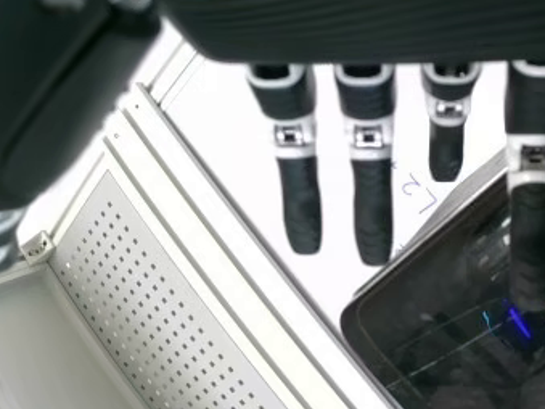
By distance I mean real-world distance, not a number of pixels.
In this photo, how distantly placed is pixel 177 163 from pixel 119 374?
151 millimetres

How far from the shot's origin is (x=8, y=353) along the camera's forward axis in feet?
1.096

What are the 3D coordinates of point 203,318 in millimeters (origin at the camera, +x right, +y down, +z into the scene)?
(-38, 61, 315)

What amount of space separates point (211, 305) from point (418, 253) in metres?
0.211

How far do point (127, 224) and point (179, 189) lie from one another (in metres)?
0.047

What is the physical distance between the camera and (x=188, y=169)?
0.988ft

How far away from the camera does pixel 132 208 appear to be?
32.7 centimetres

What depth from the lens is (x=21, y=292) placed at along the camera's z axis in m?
0.362

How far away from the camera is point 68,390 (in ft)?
1.123

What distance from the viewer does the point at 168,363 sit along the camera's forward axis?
34.0cm

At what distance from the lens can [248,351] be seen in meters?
0.303

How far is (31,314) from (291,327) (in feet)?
0.584

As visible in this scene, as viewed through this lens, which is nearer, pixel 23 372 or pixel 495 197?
pixel 495 197

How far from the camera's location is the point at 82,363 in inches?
14.12

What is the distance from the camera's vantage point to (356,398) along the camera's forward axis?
279mm

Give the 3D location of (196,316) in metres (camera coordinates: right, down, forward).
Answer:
(-0.042, 0.060, 0.317)

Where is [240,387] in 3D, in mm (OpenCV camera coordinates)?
(-19, 98, 312)

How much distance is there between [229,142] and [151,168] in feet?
0.168

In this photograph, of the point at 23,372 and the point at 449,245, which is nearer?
the point at 449,245

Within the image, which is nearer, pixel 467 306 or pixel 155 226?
pixel 467 306

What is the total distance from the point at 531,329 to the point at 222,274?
0.712ft
